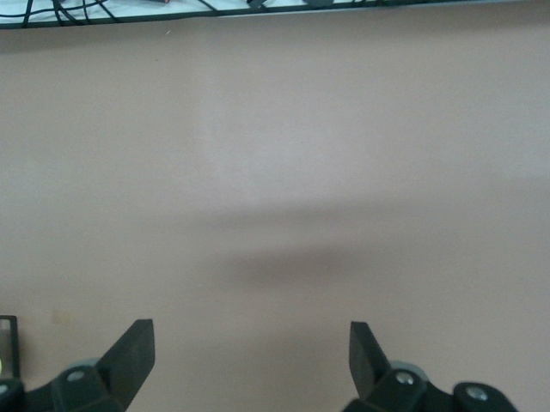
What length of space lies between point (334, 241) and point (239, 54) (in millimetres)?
326

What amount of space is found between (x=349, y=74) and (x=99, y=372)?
504 millimetres

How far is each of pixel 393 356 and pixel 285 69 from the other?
0.492 meters

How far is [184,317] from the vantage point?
0.541m

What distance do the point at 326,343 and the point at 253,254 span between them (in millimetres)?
190

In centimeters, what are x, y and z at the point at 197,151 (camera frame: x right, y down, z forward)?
(-12.5, -8.7, 51.9)

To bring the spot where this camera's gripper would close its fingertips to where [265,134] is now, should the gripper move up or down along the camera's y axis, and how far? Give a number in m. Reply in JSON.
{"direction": "up", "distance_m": 0.173}

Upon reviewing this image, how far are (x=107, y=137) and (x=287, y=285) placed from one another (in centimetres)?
36.7

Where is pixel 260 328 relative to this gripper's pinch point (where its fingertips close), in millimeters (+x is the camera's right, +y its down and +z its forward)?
(-16, 138, 378)

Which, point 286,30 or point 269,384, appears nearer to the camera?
point 286,30

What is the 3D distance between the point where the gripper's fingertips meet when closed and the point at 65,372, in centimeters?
8.2

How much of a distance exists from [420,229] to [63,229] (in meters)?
0.572

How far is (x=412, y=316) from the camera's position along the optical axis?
1.767 ft

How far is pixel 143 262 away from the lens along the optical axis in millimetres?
534

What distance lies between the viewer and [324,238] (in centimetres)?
52.9

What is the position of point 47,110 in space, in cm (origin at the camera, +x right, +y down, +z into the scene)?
(-35.9, -15.2, 51.4)

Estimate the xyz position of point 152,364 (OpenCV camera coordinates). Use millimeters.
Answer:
(-57, 72, 152)

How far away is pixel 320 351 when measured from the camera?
54.4 centimetres

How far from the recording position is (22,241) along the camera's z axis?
1.745 feet

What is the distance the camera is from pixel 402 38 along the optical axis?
1.649 ft

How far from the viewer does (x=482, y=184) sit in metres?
0.521

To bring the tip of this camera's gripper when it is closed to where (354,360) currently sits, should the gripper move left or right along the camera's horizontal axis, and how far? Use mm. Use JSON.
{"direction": "right", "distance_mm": 44}

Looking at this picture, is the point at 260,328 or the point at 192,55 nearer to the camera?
the point at 192,55

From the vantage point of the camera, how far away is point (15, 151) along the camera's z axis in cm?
52.0

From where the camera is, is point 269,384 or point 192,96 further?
point 269,384
